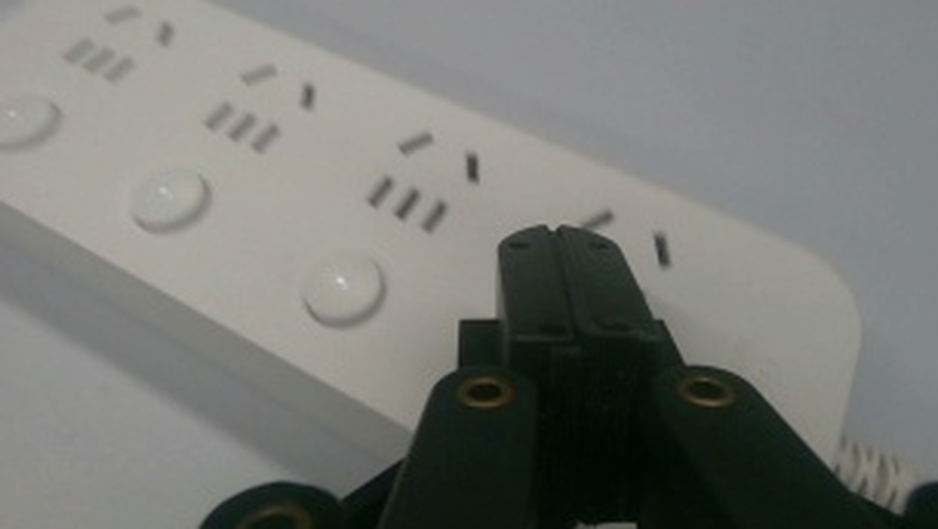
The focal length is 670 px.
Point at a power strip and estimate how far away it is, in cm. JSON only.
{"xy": [275, 195], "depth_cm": 13.4}
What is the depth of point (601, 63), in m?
0.202
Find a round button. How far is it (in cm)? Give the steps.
Position in the image: (345, 281)
Endpoints: (308, 308), (380, 272)
Size in pixels = sqrt((380 - 308)^2 + (308 - 272)^2) = 80 px
Physical size: about 1.4 cm
Depth = focal length * physical size / size in pixels = 670 * 1.4 / 80 = 11.7 cm
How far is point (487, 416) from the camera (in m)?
0.068
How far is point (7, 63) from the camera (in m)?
0.151
